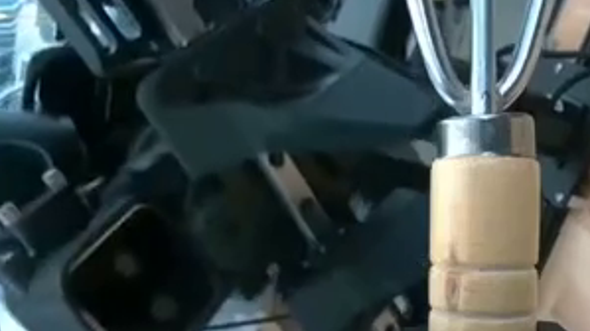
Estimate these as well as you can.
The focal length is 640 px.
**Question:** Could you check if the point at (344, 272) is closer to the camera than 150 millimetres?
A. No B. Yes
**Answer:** A. No

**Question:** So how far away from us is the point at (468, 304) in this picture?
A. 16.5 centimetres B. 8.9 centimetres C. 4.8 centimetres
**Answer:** B. 8.9 centimetres

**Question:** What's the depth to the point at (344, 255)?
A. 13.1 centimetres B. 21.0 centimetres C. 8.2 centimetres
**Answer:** B. 21.0 centimetres

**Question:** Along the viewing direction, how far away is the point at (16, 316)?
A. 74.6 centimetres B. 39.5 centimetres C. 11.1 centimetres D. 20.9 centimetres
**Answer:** D. 20.9 centimetres

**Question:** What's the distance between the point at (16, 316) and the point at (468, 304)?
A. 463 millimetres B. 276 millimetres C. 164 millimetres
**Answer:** C. 164 millimetres

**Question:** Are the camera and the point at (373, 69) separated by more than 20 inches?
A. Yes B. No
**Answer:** B. No

